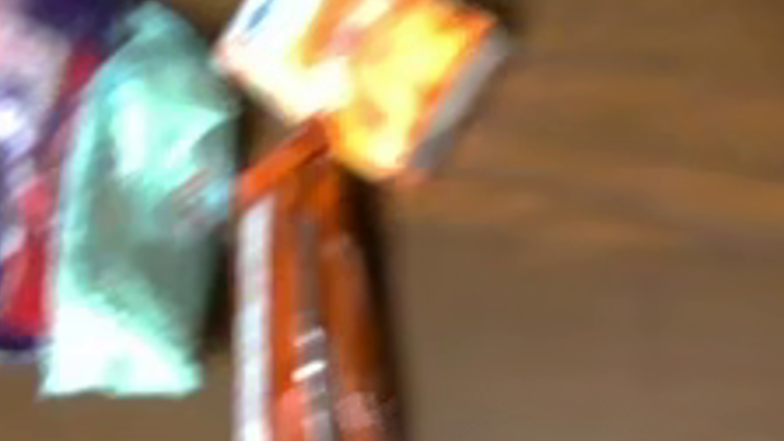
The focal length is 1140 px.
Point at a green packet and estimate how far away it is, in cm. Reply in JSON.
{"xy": [145, 208], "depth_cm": 34.6}
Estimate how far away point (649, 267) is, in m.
0.323
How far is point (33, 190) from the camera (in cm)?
35.0
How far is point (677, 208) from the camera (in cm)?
32.3
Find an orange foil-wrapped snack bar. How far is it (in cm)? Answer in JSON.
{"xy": [362, 50], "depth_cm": 32.4}
